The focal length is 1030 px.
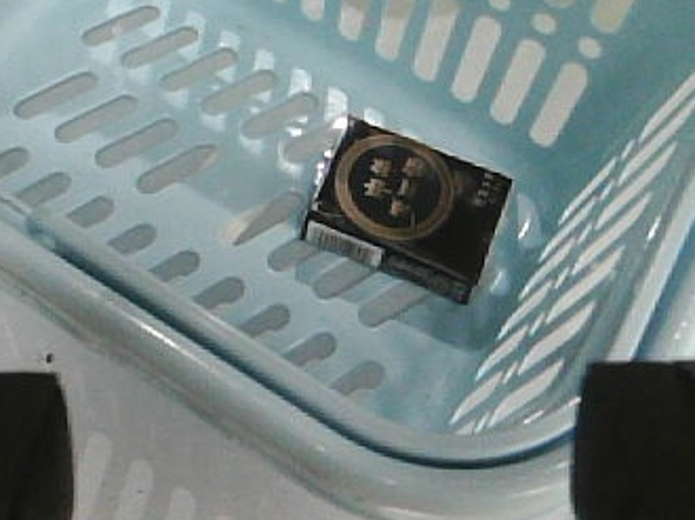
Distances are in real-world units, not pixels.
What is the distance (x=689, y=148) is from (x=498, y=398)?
97 millimetres

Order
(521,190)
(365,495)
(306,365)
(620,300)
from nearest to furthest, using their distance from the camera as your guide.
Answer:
(365,495) → (620,300) → (306,365) → (521,190)

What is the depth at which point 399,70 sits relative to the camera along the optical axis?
44.9 cm

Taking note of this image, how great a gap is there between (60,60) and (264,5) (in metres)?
0.095

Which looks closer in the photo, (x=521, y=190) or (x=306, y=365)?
(x=306, y=365)

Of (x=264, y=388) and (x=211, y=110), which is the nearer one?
(x=264, y=388)

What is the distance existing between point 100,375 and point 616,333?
23.3 cm

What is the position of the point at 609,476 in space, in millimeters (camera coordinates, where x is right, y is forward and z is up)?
(25, 105, -21)

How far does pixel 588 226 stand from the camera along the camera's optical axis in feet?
1.151

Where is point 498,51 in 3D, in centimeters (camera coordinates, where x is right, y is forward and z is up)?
(6.0, 40.9, 8.3)

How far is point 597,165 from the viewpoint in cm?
40.4

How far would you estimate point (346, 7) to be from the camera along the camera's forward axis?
435 millimetres

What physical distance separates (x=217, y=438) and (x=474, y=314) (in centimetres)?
11.3

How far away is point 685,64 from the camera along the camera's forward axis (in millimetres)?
337

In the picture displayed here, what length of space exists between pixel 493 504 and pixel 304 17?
28.7 centimetres

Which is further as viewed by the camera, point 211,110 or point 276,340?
point 211,110

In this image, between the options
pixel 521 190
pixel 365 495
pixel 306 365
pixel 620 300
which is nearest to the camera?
pixel 365 495

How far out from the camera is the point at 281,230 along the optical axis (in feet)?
1.419

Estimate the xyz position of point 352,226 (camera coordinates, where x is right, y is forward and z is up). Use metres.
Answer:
(0.002, 0.408, 0.013)

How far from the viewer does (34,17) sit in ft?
1.508

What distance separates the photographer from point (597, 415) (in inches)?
4.33

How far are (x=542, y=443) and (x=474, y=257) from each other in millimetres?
191

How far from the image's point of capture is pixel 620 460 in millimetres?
102
